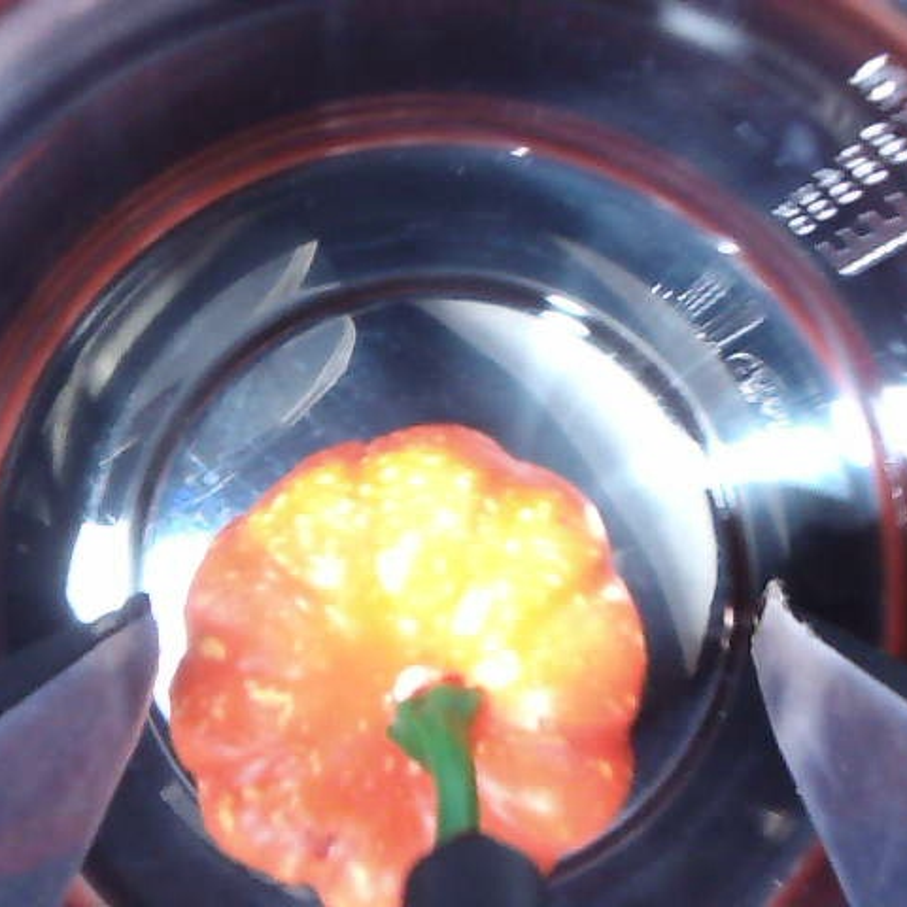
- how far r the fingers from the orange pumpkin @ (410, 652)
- 0.9in
